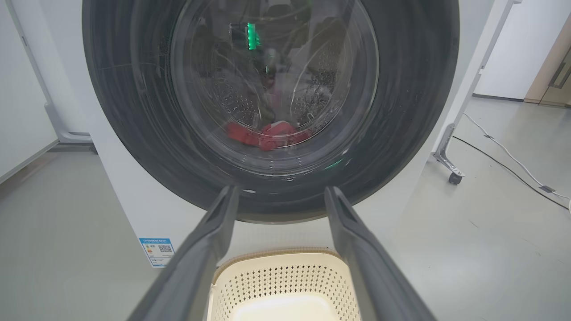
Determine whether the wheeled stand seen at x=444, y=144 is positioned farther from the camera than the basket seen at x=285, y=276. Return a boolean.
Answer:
True
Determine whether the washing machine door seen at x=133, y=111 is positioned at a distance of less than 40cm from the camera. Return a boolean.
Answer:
True
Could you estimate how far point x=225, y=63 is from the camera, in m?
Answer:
Approx. 0.336m
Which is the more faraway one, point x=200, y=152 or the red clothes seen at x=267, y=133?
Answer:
The red clothes seen at x=267, y=133
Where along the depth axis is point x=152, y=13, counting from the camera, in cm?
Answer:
Approx. 24.4cm
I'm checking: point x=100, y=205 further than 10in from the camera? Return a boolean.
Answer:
True
